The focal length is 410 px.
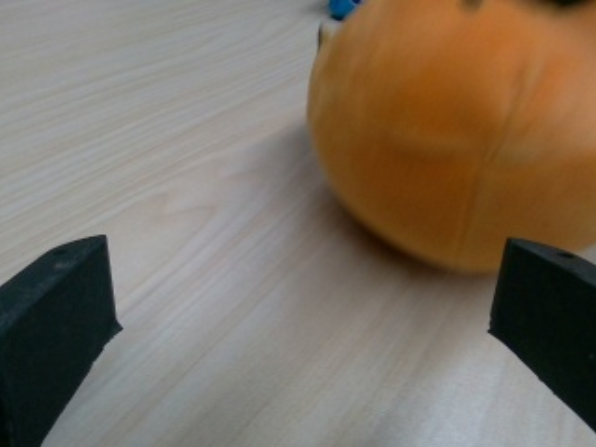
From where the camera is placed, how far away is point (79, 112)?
0.220 meters

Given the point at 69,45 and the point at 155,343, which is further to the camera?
the point at 69,45

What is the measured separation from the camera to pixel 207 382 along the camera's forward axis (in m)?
0.127

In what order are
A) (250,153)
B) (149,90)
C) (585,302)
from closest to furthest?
(585,302) < (250,153) < (149,90)

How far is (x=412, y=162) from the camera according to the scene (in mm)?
117

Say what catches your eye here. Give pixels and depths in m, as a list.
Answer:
- plush (477, 131): 0.107 m

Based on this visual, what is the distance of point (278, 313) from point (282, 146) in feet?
0.354

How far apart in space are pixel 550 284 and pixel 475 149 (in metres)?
0.043

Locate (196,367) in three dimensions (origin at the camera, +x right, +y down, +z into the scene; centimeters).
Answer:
(-3.4, 4.7, 13.0)

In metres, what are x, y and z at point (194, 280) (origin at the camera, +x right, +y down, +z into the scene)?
(-0.040, 0.022, 0.154)

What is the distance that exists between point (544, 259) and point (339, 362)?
8.1 centimetres

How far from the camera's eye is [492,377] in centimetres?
14.6

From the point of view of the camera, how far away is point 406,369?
0.468ft

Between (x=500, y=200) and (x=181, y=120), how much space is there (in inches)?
7.03

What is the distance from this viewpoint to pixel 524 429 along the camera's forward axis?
0.442 feet

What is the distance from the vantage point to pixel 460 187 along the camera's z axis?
0.116m

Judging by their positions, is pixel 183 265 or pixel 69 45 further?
pixel 69 45

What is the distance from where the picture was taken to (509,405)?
5.50 inches
